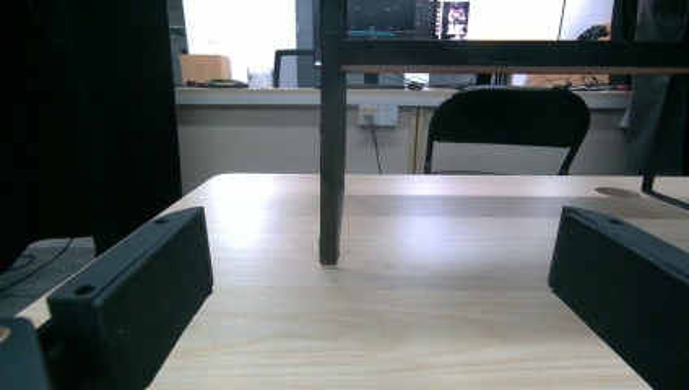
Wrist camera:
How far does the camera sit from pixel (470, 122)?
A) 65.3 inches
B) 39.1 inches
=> B) 39.1 inches
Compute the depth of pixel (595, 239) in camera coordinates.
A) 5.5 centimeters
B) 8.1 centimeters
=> B) 8.1 centimeters
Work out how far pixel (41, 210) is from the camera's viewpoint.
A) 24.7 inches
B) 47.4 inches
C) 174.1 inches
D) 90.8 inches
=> B) 47.4 inches
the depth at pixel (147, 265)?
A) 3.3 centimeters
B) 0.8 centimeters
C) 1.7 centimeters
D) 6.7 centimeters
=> D) 6.7 centimeters
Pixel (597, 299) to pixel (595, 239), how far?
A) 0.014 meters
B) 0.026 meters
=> A) 0.014 meters
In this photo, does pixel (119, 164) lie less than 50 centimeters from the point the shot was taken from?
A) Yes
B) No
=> B) No
